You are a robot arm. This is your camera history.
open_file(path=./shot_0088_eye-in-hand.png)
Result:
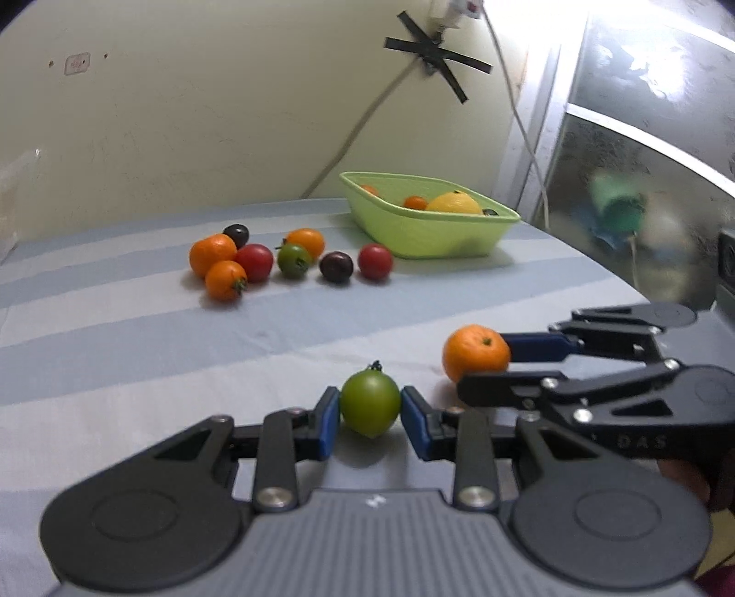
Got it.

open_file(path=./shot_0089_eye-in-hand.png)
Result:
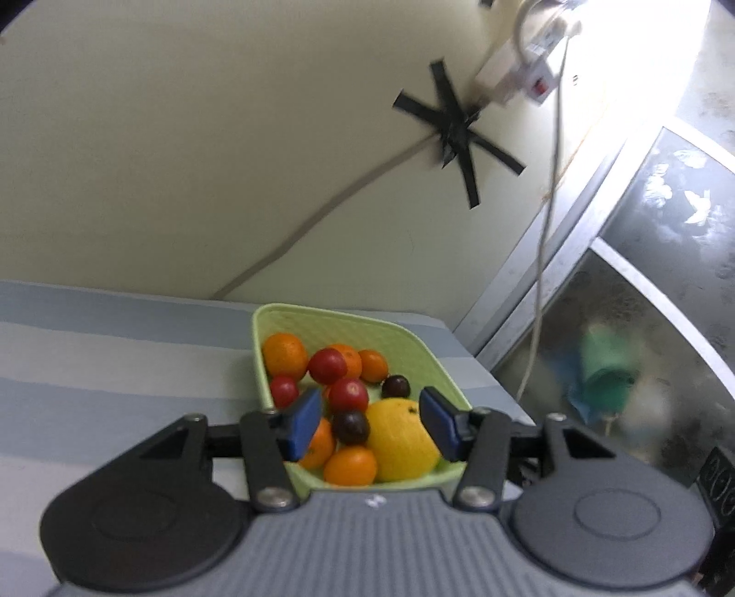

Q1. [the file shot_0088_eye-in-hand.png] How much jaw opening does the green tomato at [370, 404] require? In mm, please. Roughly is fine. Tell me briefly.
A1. Around 29 mm across.

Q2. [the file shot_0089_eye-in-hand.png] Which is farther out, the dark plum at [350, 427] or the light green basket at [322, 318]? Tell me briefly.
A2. The light green basket, by depth.

